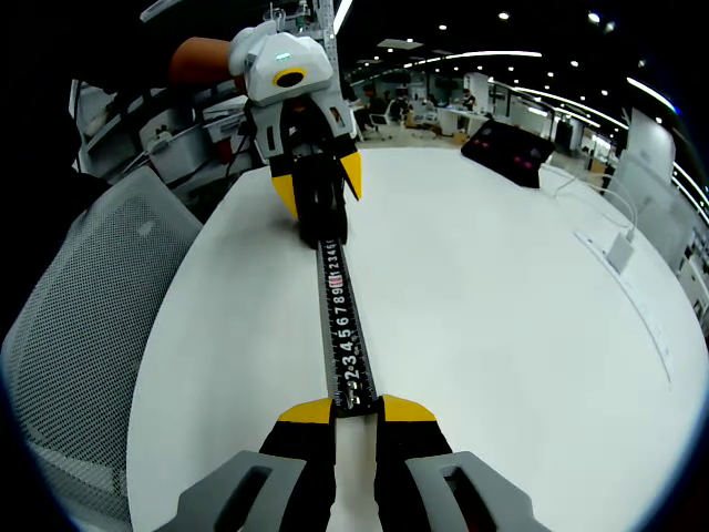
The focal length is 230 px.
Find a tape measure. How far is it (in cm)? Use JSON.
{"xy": [350, 382], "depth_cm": 12.3}
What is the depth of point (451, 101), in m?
3.362
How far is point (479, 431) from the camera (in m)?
0.104
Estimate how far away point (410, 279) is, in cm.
19.3
